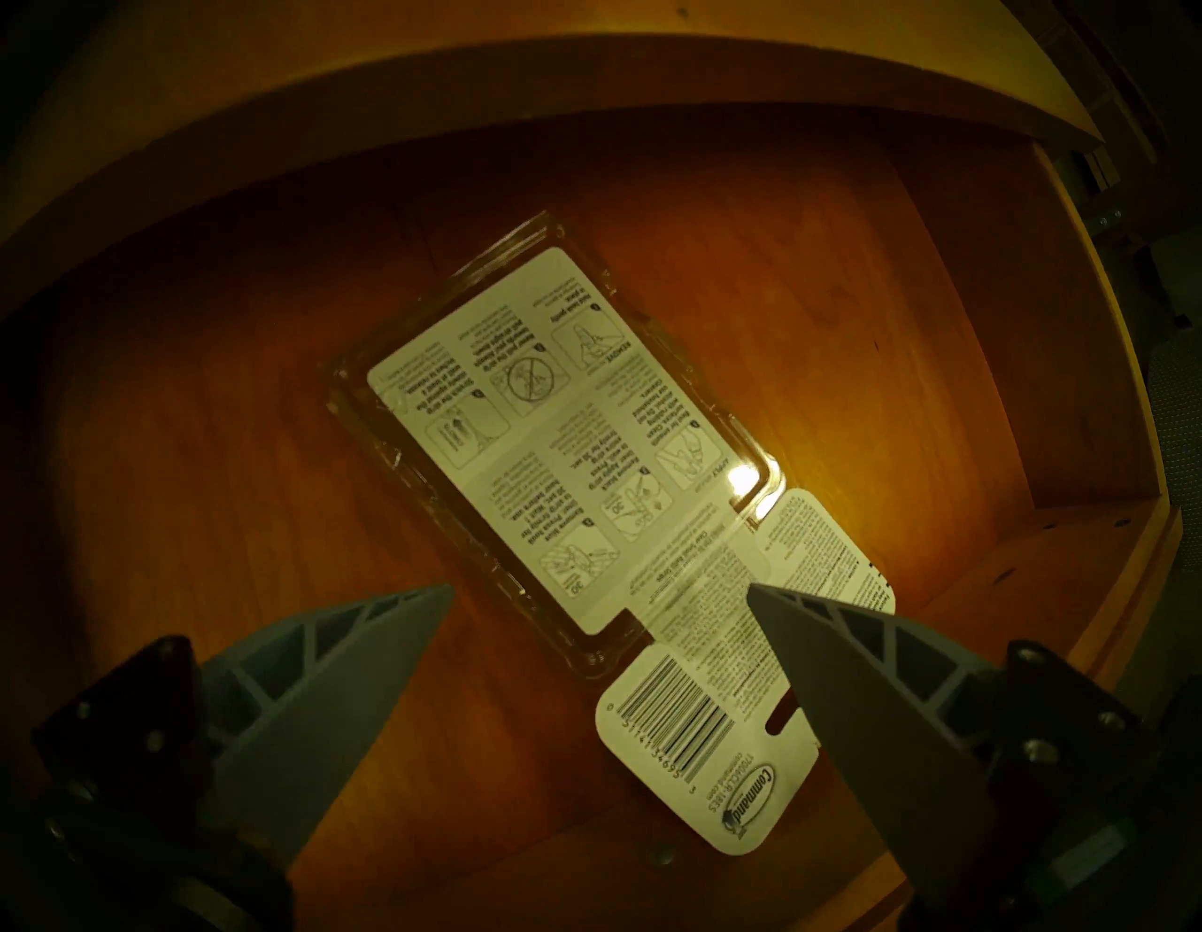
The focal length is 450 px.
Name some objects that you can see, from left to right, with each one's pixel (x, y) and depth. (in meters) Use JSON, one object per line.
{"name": "clear plastic package", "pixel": [546, 424], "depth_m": 0.124}
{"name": "wooden drawer", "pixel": [915, 315], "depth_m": 0.206}

